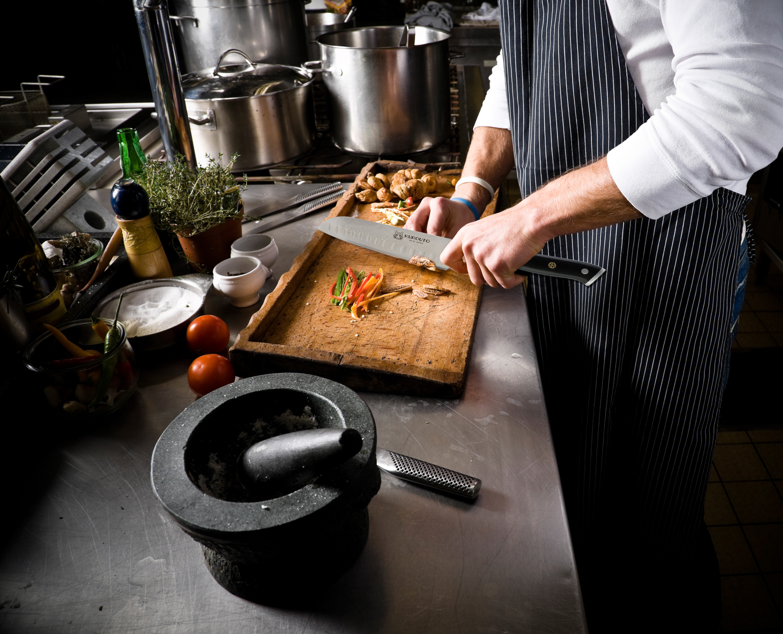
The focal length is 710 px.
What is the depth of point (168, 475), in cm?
60.2
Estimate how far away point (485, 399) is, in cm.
79.4
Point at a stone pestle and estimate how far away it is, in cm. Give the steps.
Location: (295, 459)
Endpoints: (240, 477), (361, 436)
Span in pixels = sqrt((361 - 240)**2 + (477 - 436)**2) = 128 px
Actual span ~ 10.9 cm
Depth = focal length * actual span / span in pixels = 710 * 10.9 / 128 = 60.5 cm
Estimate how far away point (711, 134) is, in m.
0.70
